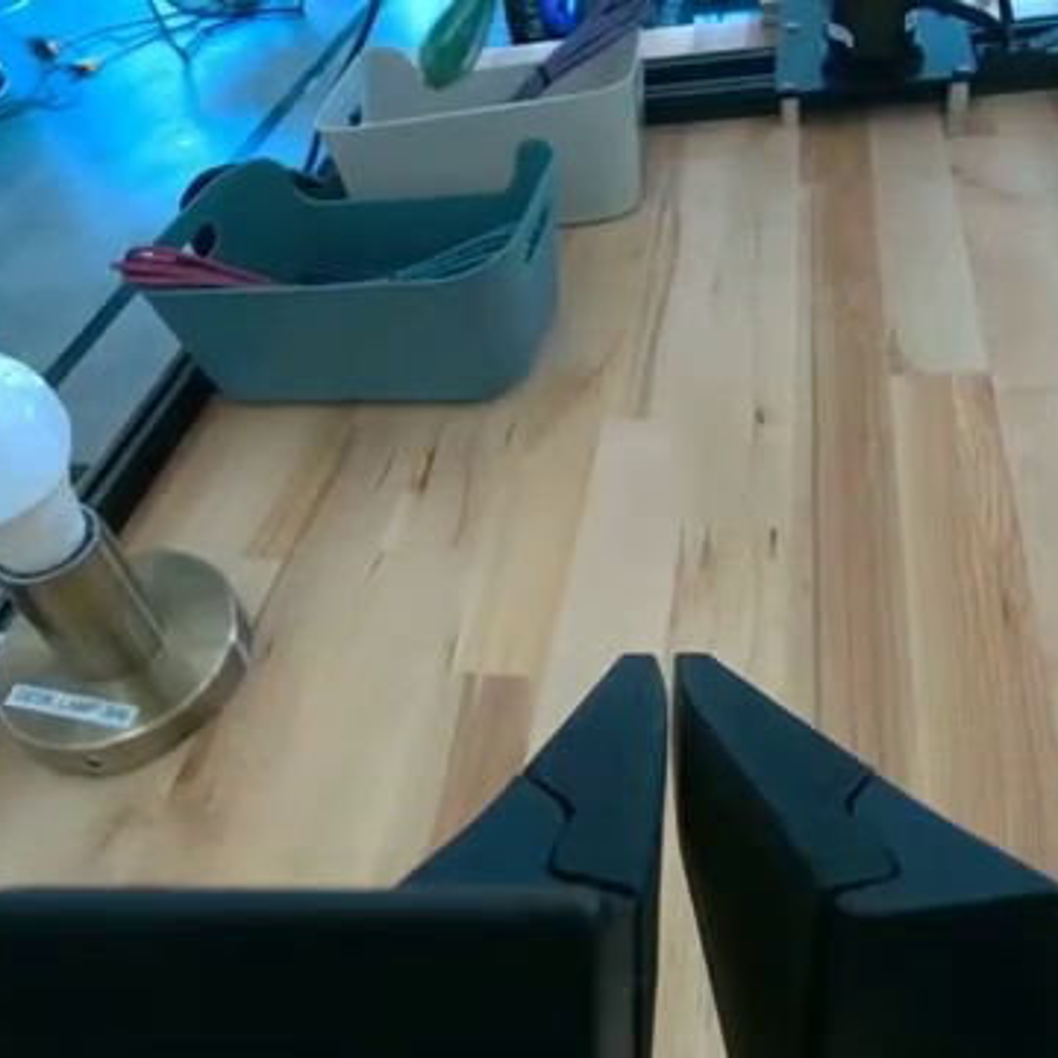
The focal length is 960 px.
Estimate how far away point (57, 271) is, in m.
2.613
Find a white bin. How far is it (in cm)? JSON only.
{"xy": [430, 145], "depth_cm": 54.2}
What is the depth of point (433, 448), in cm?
47.0
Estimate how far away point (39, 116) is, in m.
3.561
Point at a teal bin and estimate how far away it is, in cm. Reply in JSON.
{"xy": [377, 339], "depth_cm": 45.7}
